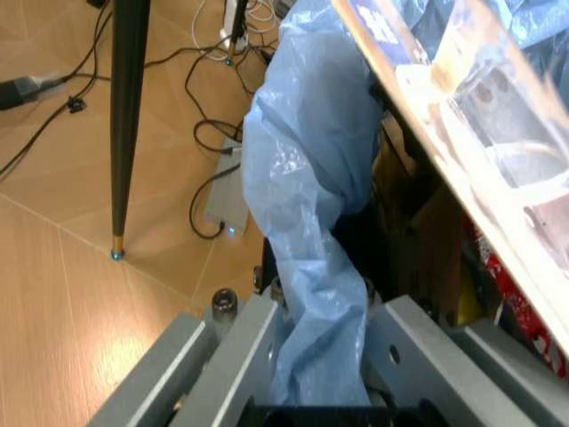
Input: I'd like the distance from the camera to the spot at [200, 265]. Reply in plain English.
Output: From the lens, the spot at [200, 265] is about 86.5 cm away.
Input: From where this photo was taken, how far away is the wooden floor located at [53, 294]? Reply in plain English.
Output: The wooden floor located at [53, 294] appears at a camera distance of 71.4 cm.
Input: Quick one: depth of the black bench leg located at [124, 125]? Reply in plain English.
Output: Seen from the camera, the black bench leg located at [124, 125] lies at a depth of 50.0 cm.
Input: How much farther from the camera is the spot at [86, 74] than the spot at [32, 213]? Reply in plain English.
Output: Along the depth axis, the spot at [86, 74] lies beyond the spot at [32, 213] by 22.0 cm.
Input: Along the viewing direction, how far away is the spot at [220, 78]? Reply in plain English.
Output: The spot at [220, 78] sits 118.6 cm from the camera.
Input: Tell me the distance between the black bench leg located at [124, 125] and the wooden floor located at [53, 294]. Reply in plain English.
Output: In the real scene, the black bench leg located at [124, 125] and the wooden floor located at [53, 294] are separated by 45.2 cm, point to point.
